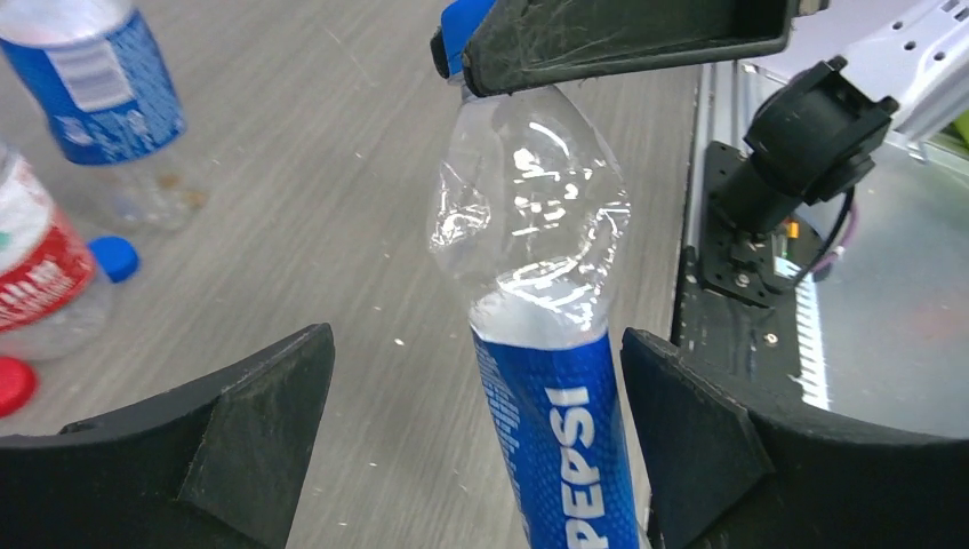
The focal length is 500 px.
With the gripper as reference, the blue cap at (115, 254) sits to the left.
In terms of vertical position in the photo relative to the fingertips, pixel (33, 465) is further down.
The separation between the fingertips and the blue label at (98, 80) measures 23.8 centimetres.
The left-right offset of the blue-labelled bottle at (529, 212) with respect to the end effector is 1.4 centimetres to the right.
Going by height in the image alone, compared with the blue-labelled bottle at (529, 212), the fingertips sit lower.
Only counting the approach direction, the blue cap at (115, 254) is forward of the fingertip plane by 12.8 centimetres.
